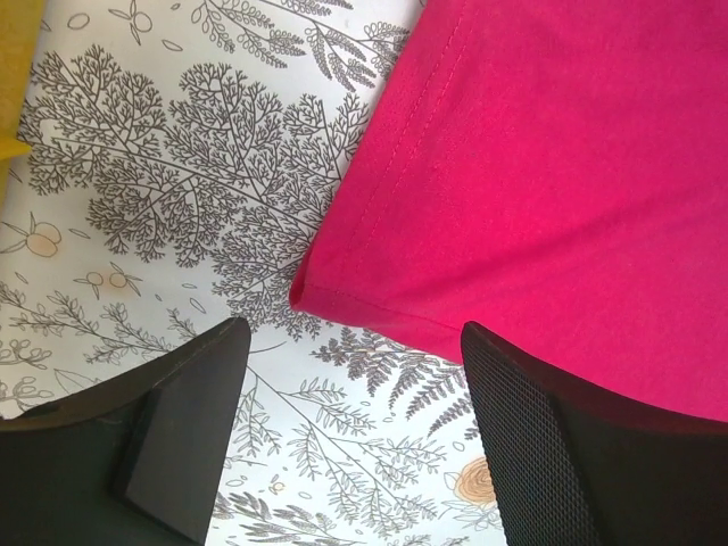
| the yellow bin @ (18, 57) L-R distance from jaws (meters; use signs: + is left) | 0.107 |
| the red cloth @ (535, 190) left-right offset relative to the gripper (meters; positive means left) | -0.073 |
